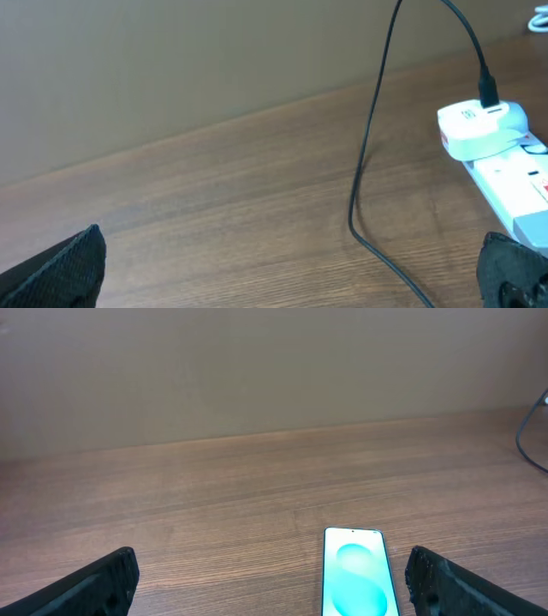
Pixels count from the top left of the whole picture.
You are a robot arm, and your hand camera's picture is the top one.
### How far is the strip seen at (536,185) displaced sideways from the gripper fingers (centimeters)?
right by 18.6 centimeters

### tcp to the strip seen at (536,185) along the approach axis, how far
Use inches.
6.8 inches

